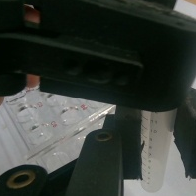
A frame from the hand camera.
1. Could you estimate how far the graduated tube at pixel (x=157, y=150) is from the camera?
10.7 cm
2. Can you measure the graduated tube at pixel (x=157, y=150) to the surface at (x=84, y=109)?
7.6 cm
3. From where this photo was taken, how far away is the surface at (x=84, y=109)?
16.9 cm
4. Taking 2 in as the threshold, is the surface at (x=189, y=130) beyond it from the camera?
yes
